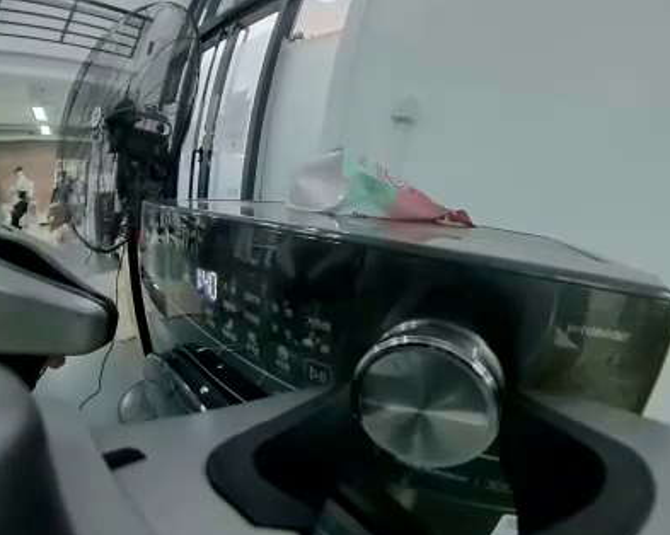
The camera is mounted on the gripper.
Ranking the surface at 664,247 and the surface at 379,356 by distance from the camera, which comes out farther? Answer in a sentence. Depth comparison of the surface at 664,247 and the surface at 379,356: the farther is the surface at 664,247.
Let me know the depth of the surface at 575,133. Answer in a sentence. The camera is separated from the surface at 575,133 by 0.607 metres.
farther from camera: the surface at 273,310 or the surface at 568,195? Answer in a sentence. In terms of distance to the camera, between the surface at 273,310 and the surface at 568,195 the larger belongs to the surface at 568,195.
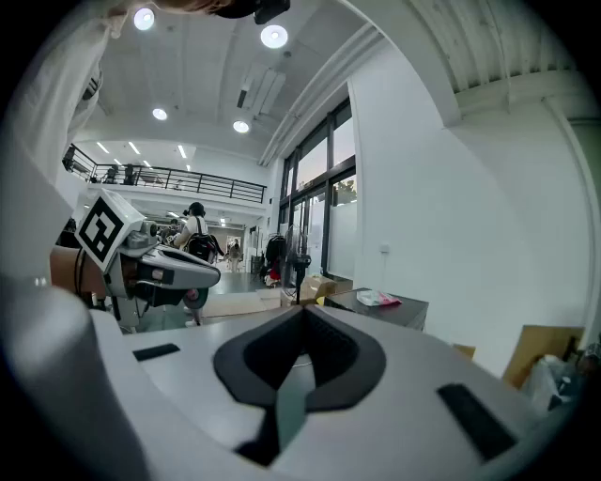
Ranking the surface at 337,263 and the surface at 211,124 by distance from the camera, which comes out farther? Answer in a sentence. Depth comparison of the surface at 337,263 and the surface at 211,124: the farther is the surface at 211,124.
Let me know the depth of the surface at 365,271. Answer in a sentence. The camera is separated from the surface at 365,271 by 1.477 metres.
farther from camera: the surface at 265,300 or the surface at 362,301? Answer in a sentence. In terms of distance to the camera, between the surface at 265,300 and the surface at 362,301 the larger belongs to the surface at 265,300.
